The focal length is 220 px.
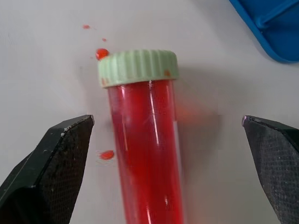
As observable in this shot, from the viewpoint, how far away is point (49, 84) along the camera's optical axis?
112mm

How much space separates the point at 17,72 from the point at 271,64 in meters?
0.139

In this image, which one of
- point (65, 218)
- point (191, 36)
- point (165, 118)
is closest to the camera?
point (65, 218)

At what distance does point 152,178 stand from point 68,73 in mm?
69

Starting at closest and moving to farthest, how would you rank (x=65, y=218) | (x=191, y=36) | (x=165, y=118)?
(x=65, y=218) < (x=165, y=118) < (x=191, y=36)

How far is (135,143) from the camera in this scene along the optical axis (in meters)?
0.094

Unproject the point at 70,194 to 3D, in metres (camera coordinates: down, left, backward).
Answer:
(0.028, 0.027, -0.074)

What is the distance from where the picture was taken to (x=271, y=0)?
11.5cm

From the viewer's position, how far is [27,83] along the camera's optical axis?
0.111 meters

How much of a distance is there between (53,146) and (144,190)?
4.6cm

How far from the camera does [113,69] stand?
0.092 metres

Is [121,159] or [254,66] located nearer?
[121,159]

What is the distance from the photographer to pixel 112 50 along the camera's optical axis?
0.114 m

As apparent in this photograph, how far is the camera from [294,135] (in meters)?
0.071

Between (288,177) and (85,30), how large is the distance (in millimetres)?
111

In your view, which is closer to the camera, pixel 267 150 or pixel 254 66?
pixel 267 150

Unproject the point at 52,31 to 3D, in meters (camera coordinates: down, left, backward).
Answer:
(-0.042, 0.051, -0.111)

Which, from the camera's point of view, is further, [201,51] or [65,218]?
[201,51]

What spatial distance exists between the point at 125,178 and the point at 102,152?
0.064 ft

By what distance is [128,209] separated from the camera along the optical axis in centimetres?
10.1

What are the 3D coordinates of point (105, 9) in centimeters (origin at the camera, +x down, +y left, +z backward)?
(-5.5, 2.4, -11.3)

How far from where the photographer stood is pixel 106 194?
0.102m

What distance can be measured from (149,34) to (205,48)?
0.104 feet
